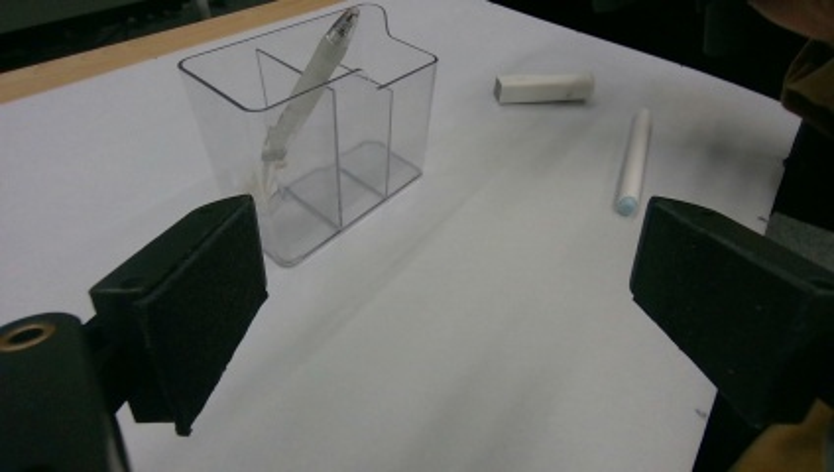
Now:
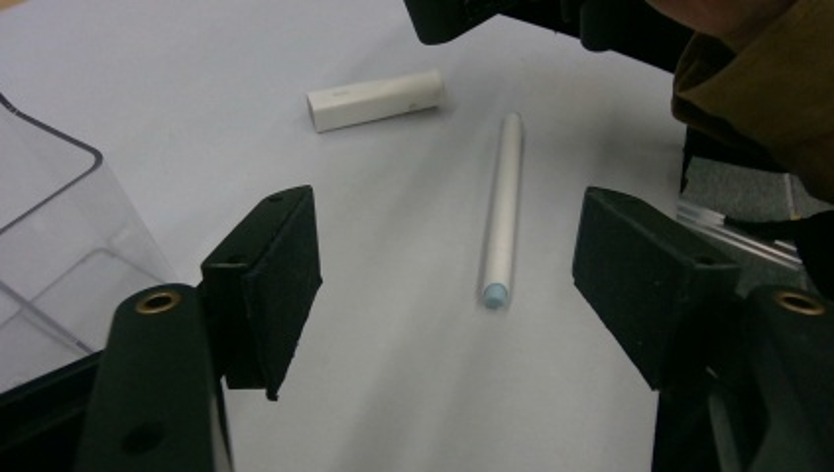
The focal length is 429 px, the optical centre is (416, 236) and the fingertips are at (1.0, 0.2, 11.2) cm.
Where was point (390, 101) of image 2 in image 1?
[554, 88]
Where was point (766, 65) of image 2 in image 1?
out of view
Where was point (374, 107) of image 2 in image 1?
[542, 91]
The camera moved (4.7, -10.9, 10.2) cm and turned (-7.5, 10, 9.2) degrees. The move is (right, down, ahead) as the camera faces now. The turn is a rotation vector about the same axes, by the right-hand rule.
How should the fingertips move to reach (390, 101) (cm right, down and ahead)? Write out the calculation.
Same point in image 1: (554, 88)
Lens distortion: small
With the camera's turn undone = (554, 88) rotated by (7.5, -10, -9.2) degrees = (451, 14)
Parallax in y = 14 - 101 = -87 px
Pixels from centre = 14 - 236 = -222 px
Depth = (focal length · move down - pixels from centre · move ahead) / parallax = (429 · (-10.9) - (-222) · 10.2) / (-87) = (-4676.1 - (-2264.4)) / (-87) = -2411.7 / (-87) = 27.7 cm
Right of the camera = (x - centre x) · depth / focal length = (390 - 416) · 27.7 / 429 = -1.7 cm
Down from the camera = (y - centre y) · depth / focal length = (101 - 236) · 27.7 / 429 = -8.7 cm
Offset = (right, down, depth) - fingertips = (-1.7, -8.7, 27.7) - (1.0, 0.2, 11.2) = (-2.7, -8.9, 16.5) cm
Would the fingertips close on that exact spot? no
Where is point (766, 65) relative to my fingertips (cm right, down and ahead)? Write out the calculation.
Same point in image 1: out of view, so can't triangulate
Depth ≈ 20.2 cm
Right of the camera = (x - centre x) · depth / focal length = (766 - 416) · 20.2 / 429 = 16.5 cm
Down from the camera = (y - centre y) · depth / focal length = (65 - 236) · 20.2 / 429 = -8.1 cm
Offset = (right, down, depth) - fingertips = (16.5, -8.1, 20.2) - (1.0, 0.2, 11.2) = (15.5, -8.3, 9.0) cm
Would the fingertips close on that exact spot? no
